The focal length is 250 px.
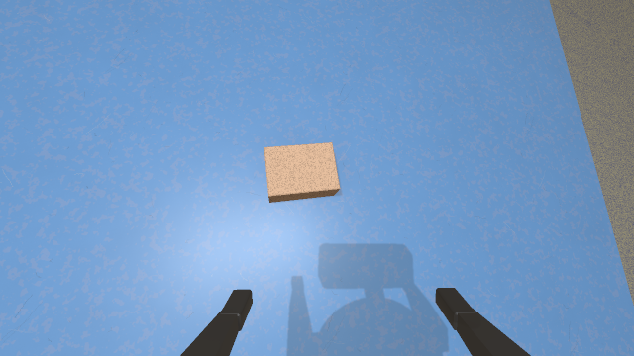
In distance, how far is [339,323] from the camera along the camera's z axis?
221 mm

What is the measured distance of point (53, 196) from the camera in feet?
0.714

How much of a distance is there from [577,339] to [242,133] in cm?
38.8

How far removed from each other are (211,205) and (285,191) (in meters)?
0.073

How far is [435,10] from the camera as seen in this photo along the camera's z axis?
354mm

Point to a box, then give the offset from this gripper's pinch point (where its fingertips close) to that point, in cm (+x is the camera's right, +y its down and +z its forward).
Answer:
(301,171), offset (-2.5, -5.8, 11.3)

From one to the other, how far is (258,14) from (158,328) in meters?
0.339

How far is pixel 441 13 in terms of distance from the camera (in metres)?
0.354

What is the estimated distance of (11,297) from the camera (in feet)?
0.635

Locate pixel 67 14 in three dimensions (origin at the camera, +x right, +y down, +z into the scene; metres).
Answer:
(-0.264, -0.174, 0.270)

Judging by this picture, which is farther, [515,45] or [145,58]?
[515,45]

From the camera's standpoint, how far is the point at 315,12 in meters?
0.321

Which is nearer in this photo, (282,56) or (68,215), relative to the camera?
(68,215)

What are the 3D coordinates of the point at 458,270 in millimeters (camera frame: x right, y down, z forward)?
(139, 91, 251)

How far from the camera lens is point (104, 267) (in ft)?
0.682

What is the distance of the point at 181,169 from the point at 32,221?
0.120 m

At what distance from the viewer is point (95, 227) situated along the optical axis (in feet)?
0.706

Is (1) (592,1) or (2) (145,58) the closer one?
(2) (145,58)
